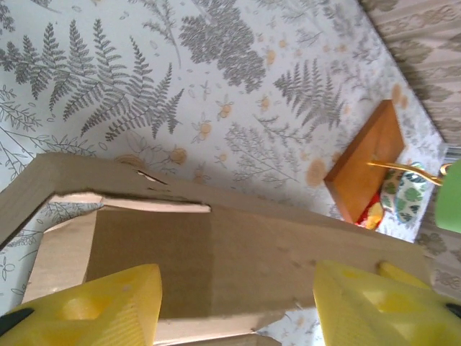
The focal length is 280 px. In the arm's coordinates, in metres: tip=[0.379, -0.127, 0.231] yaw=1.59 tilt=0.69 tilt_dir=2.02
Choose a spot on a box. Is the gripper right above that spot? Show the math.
Box: pixel (238, 256)
Spot straight below the gripper: (191, 243)
Error right in the image ~ 0.023 m
Error up in the image ~ -0.011 m
Image right, in the arm's axes = (cos(yaw), sin(yaw)) = (cos(1.59), sin(1.59)) = (-0.019, 1.000)
Image up, in the arm's axes = (-sin(yaw), cos(yaw)) = (-1.000, -0.019)
Move = error right * image right + error up * image up = 0.023 * (-0.019, 1.000) + (-0.011) * (-1.000, -0.019) = (0.011, 0.023) m
Goal = tip + move = (0.379, -0.127) + (0.011, 0.023) = (0.390, -0.104) m
Length of the move = sqrt(0.011**2 + 0.023**2) = 0.025 m
Lined up (within 0.02 m)? 0.025 >= 0.02, so no
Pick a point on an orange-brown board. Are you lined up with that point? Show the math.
Orange-brown board: pixel (353, 182)
Spot straight below the gripper: (191, 243)
Error right in the image ~ 0.397 m
Error up in the image ~ -0.055 m (measured in the arm's xy plane; from this camera angle, the point appears above the landing spot)
Image right, in the arm's axes = (cos(yaw), sin(yaw)) = (cos(1.59), sin(1.59)) = (-0.019, 1.000)
Image up, in the arm's axes = (-sin(yaw), cos(yaw)) = (-1.000, -0.019)
Move = error right * image right + error up * image up = 0.397 * (-0.019, 1.000) + (-0.055) * (-1.000, -0.019) = (0.047, 0.398) m
Goal = tip + move = (0.379, -0.127) + (0.047, 0.398) = (0.426, 0.271) m
Length of the move = sqrt(0.047**2 + 0.398**2) = 0.401 m
Lined up (within 0.02 m)? 0.401 >= 0.02, so no
